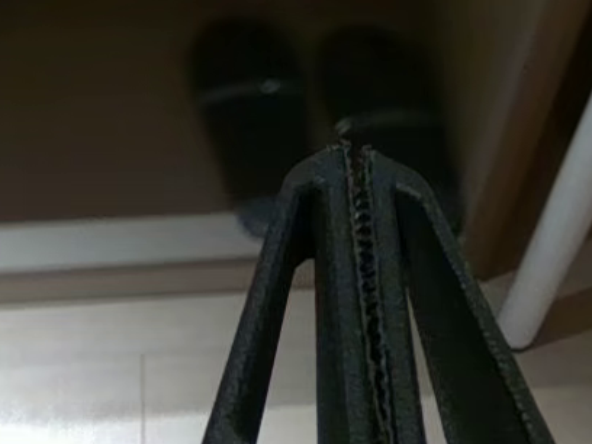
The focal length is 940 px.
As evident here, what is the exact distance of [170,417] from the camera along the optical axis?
2.800 ft

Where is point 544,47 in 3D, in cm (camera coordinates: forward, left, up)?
(67.8, -17.6, 12.4)

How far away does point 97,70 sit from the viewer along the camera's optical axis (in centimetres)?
99.3

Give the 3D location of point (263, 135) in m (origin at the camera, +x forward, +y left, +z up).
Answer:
(0.918, 0.034, 0.084)

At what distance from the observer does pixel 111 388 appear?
86.4cm

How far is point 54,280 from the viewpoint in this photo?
2.880 feet

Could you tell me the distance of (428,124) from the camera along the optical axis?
921 mm

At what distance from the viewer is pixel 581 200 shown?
2.331 feet

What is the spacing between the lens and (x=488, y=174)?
0.799 meters

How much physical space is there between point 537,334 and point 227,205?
1.064 feet

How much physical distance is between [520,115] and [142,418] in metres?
0.424

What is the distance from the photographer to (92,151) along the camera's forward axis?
93.9 cm

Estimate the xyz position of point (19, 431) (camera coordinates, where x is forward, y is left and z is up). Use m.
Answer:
(0.833, 0.250, -0.189)

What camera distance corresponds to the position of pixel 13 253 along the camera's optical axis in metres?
0.873
